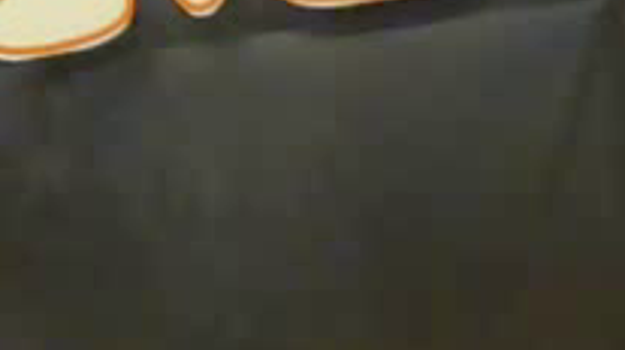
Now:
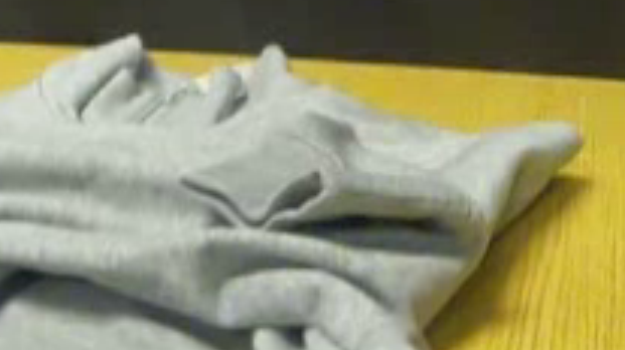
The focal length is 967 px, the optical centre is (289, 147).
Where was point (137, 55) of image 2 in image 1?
out of view
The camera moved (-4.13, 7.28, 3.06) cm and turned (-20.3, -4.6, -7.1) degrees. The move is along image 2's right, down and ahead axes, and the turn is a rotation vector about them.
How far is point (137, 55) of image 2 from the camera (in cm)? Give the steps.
In image 1: out of view, so can't triangulate
Estimated depth ≈ 62.8 cm
